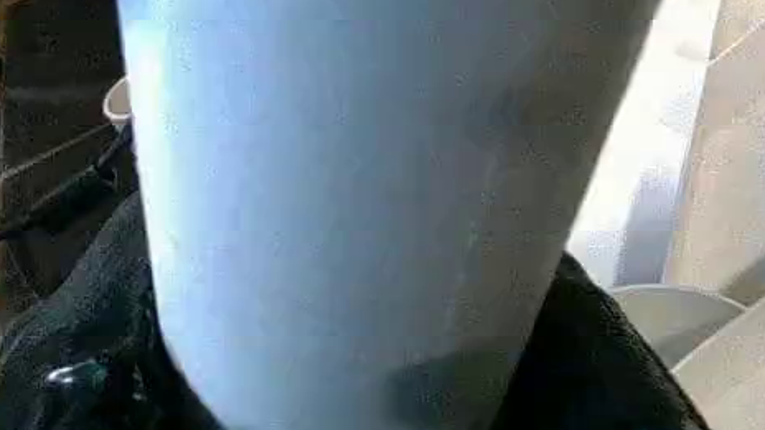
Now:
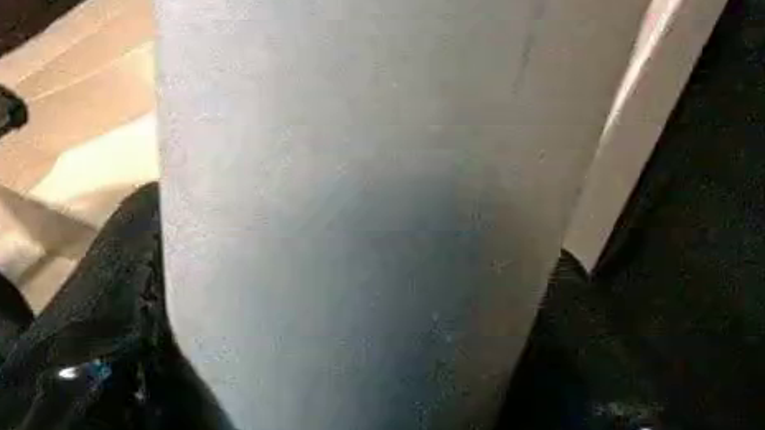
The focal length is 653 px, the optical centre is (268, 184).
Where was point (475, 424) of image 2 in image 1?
on the gripper
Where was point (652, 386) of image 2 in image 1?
on the gripper
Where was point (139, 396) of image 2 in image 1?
on the gripper
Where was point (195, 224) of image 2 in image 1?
moved
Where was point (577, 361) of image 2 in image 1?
on the gripper
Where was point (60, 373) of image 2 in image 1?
on the gripper
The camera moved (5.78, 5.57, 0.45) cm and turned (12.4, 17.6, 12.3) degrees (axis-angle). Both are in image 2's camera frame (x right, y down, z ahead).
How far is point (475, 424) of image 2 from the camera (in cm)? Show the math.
In image 1: it moves with the camera, so can't triangulate
Depth by eye ≈ 7.4 cm
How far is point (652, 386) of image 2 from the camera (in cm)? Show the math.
In image 1: it moves with the camera, so can't triangulate
Depth by eye ≈ 6.7 cm
